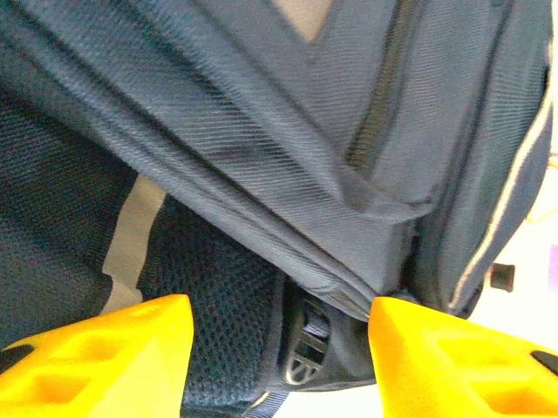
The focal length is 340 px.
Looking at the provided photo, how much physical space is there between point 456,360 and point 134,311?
0.234 feet

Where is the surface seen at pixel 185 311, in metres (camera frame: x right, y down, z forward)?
(-0.024, 0.027, 0.088)

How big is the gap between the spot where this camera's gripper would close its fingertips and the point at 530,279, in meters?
0.501

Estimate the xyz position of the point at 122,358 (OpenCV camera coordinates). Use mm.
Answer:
(-28, 27, 61)

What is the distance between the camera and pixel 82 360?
0.203ft

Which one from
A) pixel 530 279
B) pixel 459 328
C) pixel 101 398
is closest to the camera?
pixel 101 398

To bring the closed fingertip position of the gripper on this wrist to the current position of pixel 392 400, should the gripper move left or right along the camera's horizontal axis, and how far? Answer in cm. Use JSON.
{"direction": "right", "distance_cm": 2.5}

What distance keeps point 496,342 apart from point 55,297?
0.095 m

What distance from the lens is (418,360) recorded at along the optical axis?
0.064 m

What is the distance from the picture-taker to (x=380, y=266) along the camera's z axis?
0.133 meters

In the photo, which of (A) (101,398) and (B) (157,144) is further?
(B) (157,144)

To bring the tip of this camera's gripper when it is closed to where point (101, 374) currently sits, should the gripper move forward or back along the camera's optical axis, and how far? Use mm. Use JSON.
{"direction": "back", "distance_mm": 38}

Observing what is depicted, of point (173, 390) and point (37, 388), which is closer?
point (37, 388)

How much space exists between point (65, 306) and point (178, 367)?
0.099 feet

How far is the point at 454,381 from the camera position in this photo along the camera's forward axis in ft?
0.181

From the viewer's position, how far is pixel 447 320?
0.076 meters

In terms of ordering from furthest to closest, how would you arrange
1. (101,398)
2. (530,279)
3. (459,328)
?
(530,279)
(459,328)
(101,398)

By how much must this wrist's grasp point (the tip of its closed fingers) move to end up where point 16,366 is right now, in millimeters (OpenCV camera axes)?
(-47, -2, -36)

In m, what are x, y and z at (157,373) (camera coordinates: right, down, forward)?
(-0.025, 0.035, 0.071)

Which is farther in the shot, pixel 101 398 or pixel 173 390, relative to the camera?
pixel 173 390

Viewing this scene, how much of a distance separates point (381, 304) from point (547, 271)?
485 millimetres

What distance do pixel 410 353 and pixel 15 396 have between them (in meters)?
0.069

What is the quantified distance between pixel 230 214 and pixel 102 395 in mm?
50

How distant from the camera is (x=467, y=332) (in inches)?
2.79

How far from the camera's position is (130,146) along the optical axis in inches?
2.97

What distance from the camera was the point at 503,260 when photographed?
0.483m

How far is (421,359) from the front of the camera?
0.207 feet
